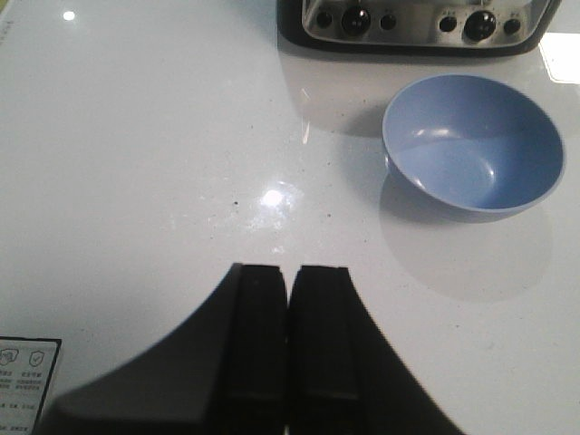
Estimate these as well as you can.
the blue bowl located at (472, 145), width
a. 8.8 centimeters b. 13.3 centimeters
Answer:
b. 13.3 centimeters
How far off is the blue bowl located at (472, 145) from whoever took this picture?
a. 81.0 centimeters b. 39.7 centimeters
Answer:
b. 39.7 centimeters
